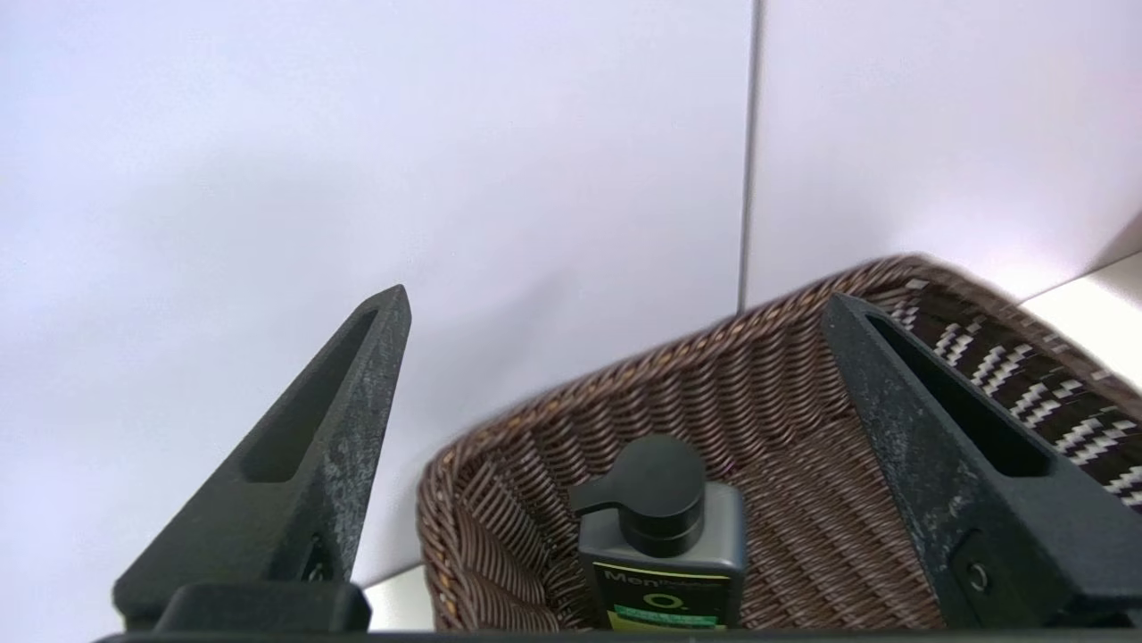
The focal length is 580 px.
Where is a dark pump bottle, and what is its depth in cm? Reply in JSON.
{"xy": [662, 535], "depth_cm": 19.7}
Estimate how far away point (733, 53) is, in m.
0.207
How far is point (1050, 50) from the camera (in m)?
0.260
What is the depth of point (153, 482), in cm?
24.1
